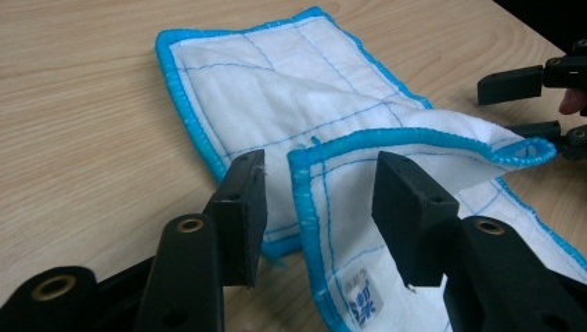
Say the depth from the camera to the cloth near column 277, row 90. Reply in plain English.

The range from the camera to the cloth near column 277, row 90 is 156 millimetres.

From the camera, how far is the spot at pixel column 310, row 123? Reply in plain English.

The photo places the spot at pixel column 310, row 123 at a depth of 152 millimetres.

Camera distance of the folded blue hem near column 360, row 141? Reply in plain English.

In camera coordinates, the folded blue hem near column 360, row 141 has a depth of 108 millimetres.

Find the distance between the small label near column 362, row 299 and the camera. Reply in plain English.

The small label near column 362, row 299 is at a depth of 111 millimetres.

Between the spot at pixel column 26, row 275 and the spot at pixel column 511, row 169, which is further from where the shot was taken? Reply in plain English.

Of the spot at pixel column 511, row 169 and the spot at pixel column 26, row 275, the more distant from the viewpoint is the spot at pixel column 511, row 169.

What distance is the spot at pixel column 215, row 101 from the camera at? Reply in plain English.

Along the camera's viewing axis, the spot at pixel column 215, row 101 is 154 millimetres out.

